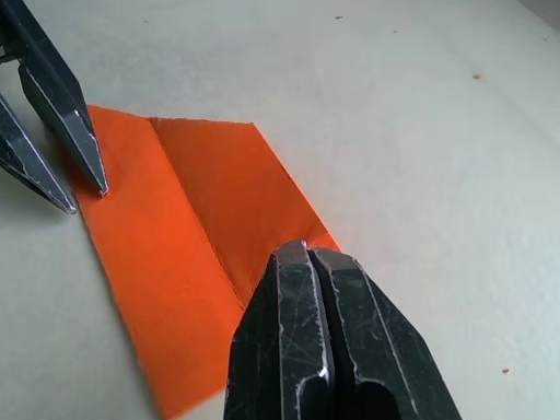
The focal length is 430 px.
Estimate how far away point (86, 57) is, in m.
0.20
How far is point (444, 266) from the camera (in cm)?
15.5
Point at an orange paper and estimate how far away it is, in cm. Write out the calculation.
Pixel: (200, 203)
Edge pixels: (106, 273), (302, 196)
Size in the image = √((302 − 106)² + (273 − 196)²) = 211 px
Real size ≈ 7.6 cm
Distance from the camera = focal length × real size / size in the image = 430 × 7.6 / 211 = 15.5 cm
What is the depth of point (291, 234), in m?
0.16
